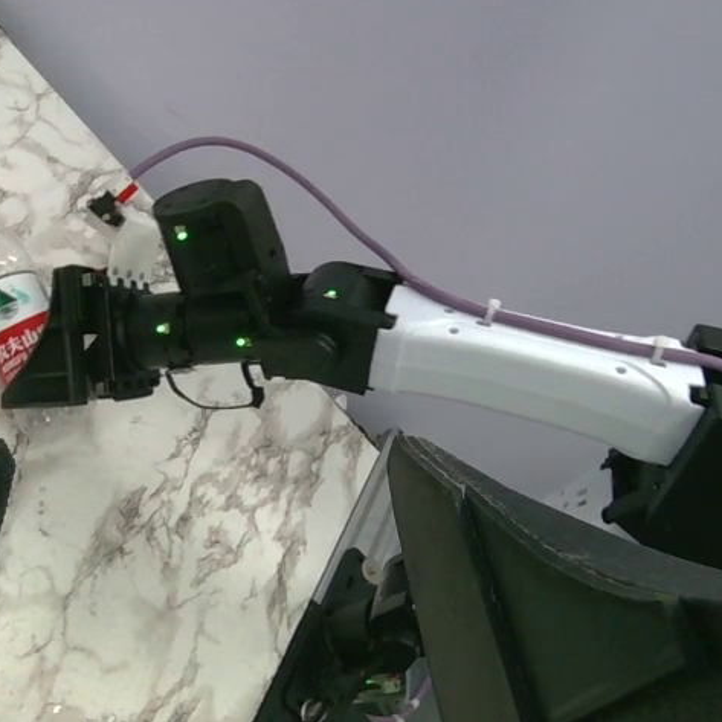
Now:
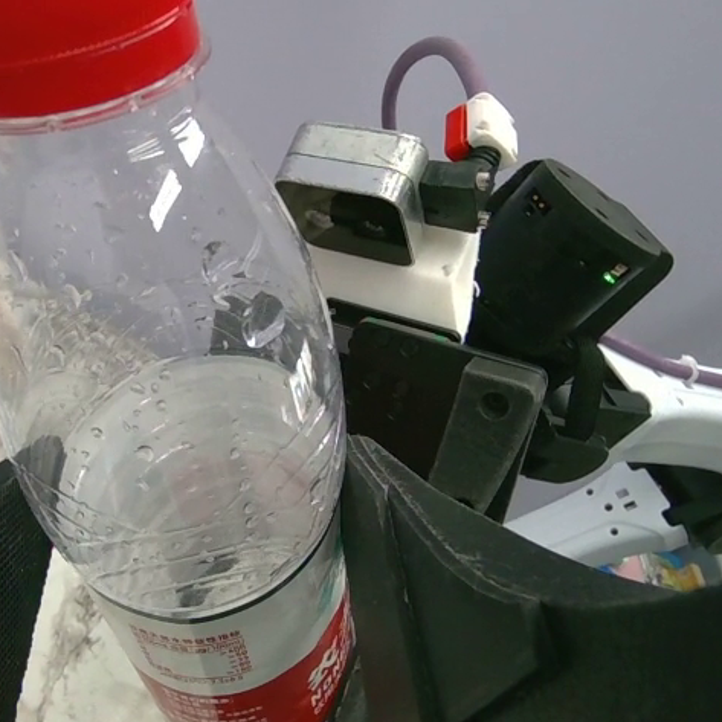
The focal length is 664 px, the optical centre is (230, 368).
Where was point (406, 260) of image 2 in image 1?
moved
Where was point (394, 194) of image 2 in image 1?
moved
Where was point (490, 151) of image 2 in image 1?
moved
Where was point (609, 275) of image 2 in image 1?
moved
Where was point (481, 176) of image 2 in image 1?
moved
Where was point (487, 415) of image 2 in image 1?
moved
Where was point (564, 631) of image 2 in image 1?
on the gripper
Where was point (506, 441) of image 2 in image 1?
moved
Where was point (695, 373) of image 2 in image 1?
moved
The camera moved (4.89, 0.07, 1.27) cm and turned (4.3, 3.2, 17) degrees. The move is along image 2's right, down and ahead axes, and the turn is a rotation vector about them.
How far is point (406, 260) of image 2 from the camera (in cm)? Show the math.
Same point in image 1: it moved, so can't triangulate
Depth by eye ≈ 20.8 cm
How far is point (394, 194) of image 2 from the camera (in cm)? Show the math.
Same point in image 1: it moved, so can't triangulate
Depth by eye ≈ 18.9 cm
